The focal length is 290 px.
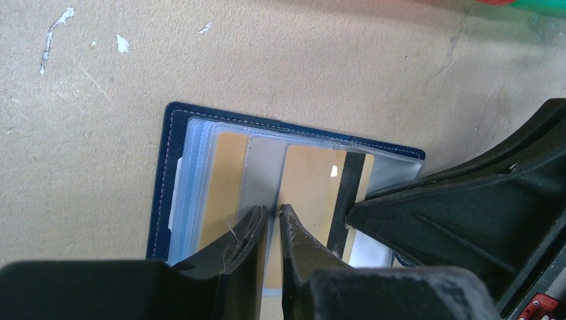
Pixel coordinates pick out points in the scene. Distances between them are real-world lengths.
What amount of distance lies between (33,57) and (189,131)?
0.220ft

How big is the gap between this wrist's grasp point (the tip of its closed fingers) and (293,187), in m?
0.023

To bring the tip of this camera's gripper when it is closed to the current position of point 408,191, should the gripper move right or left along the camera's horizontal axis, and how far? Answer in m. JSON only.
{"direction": "right", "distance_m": 0.072}

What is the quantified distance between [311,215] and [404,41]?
0.386ft

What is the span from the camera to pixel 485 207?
13.1cm

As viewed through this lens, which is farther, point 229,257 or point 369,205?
point 369,205

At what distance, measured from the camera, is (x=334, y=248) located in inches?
7.26

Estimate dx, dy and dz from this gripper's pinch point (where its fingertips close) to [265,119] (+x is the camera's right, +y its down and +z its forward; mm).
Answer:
(-4, -48, 5)

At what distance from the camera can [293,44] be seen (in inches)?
5.86

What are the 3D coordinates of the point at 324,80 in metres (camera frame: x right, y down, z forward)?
(0.021, -0.046, 0.159)

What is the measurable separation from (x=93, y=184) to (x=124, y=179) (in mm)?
13

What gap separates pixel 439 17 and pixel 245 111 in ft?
0.433

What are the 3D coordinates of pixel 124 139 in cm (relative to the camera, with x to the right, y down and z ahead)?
(-7.7, -1.1, 13.4)

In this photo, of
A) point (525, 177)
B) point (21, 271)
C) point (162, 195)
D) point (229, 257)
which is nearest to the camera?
point (21, 271)

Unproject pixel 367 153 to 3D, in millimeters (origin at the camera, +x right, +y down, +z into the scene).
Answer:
(49, -6, 176)

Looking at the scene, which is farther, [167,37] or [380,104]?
[380,104]

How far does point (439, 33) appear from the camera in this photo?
175 millimetres

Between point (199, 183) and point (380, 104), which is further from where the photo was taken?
point (380, 104)

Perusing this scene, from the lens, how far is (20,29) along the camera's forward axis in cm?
11.4

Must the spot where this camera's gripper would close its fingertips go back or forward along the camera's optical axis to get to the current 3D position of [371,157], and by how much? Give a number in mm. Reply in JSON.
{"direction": "forward", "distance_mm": 28}

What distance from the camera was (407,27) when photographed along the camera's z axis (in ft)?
0.549

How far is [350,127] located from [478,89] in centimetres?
10.2

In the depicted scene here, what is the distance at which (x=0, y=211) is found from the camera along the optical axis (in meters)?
0.126

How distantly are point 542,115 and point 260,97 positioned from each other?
0.143m

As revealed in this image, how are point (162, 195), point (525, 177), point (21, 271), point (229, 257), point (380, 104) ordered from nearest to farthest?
1. point (21, 271)
2. point (229, 257)
3. point (525, 177)
4. point (162, 195)
5. point (380, 104)

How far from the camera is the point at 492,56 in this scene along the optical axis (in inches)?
7.59

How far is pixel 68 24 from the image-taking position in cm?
11.8
